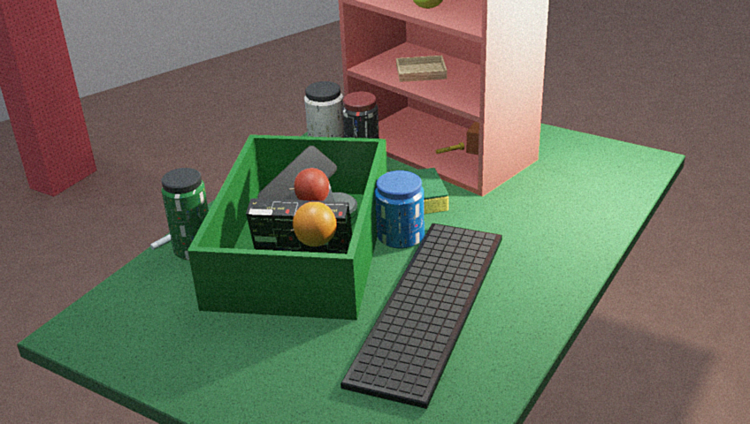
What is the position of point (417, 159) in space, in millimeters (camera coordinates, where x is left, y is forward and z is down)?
(-85, 1836, -106)

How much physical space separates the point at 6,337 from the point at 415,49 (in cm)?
169.4

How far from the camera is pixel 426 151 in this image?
6.108 ft

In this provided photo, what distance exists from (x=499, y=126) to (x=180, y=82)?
116.79 inches

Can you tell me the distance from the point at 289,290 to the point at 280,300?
0.091 ft

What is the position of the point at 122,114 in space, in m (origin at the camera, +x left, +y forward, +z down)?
(1.142, 4.109, -0.442)

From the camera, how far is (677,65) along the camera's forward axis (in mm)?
4306

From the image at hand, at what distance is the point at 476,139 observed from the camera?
71.75 inches

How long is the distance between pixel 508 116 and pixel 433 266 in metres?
0.357

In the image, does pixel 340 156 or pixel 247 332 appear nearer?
pixel 247 332

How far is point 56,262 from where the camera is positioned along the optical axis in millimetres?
3152

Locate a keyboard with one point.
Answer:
(424, 317)

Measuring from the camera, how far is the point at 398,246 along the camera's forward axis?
1.587m

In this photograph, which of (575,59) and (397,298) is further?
(575,59)

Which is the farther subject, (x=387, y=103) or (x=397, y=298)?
(x=387, y=103)

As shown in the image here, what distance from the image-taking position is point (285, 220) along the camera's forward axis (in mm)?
1535

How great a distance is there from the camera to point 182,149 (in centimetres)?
380.5

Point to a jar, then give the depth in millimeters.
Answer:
(324, 109), 1810 millimeters

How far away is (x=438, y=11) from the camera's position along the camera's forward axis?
167.5 centimetres
